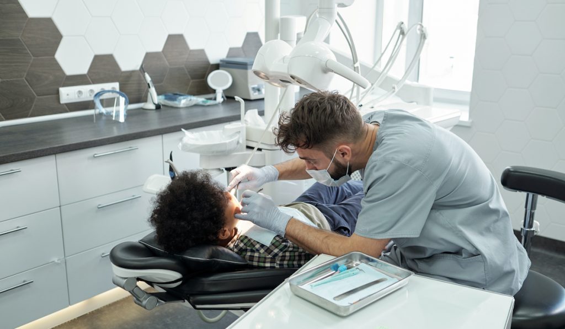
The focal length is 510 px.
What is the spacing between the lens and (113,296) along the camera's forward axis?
8.54ft

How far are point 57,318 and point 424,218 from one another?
73.1 inches

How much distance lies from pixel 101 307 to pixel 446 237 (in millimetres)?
1846

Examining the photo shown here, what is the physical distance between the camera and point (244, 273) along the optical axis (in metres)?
1.40

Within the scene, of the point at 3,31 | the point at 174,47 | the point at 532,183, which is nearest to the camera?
the point at 532,183

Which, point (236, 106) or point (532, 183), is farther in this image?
point (236, 106)

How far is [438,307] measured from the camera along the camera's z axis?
3.54 ft

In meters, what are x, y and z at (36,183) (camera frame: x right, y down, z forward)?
(-1.00, 0.08, 2.07)

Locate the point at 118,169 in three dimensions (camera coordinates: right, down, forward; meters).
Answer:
(-0.76, 0.02, 2.37)

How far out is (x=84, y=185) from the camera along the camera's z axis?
2.24 meters

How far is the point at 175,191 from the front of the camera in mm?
1476

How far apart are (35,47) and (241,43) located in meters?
1.42

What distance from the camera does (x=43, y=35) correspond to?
251cm

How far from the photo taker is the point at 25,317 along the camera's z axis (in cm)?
215

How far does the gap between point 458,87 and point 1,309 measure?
314 centimetres

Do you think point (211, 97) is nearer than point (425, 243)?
No

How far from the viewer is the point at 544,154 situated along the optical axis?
2998 mm

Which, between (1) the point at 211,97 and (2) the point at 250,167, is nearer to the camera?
(2) the point at 250,167

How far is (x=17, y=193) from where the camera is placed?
2.02 meters

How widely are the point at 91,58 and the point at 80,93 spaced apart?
195 millimetres

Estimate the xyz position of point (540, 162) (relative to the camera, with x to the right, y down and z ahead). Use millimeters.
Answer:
(1529, -13, 3021)

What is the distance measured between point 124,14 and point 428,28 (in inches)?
84.0

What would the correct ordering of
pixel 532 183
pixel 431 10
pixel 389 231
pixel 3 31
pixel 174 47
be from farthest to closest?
1. pixel 431 10
2. pixel 174 47
3. pixel 3 31
4. pixel 532 183
5. pixel 389 231
